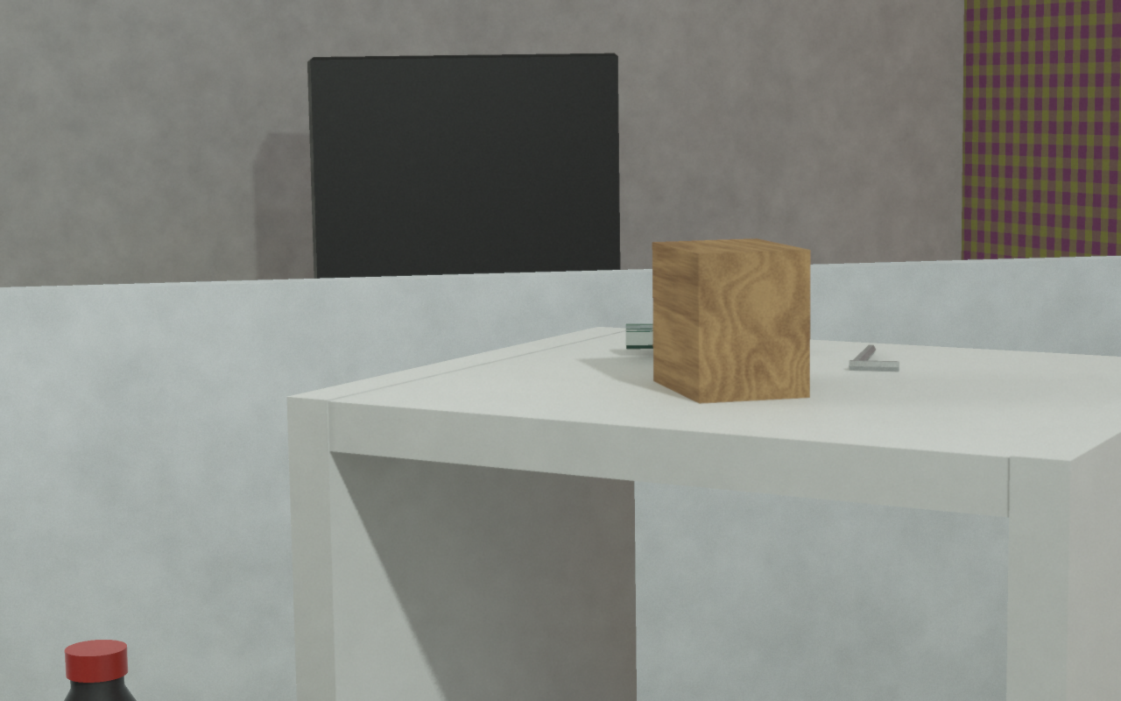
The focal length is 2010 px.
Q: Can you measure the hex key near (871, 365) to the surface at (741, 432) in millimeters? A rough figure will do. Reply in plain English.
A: Straight-line distance, the hex key near (871, 365) to the surface at (741, 432): 137 millimeters.
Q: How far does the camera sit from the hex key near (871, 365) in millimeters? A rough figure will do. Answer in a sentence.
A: Relative to the camera, the hex key near (871, 365) sits at a depth of 729 millimeters.
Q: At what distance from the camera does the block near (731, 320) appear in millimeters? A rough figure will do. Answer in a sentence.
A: The block near (731, 320) has a depth from the camera of 661 millimeters.
